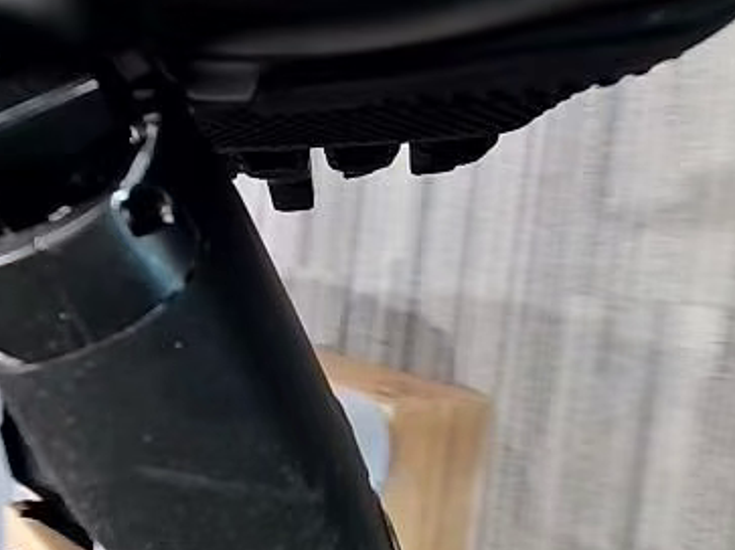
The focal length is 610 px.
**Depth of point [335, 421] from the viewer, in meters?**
0.077 m.

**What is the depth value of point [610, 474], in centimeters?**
63.5 cm.

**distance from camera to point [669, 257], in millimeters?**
625 mm.

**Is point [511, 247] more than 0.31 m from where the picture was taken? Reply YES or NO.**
YES.

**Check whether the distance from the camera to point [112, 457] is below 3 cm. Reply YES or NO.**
NO.

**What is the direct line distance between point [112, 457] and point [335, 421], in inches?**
1.1 in.

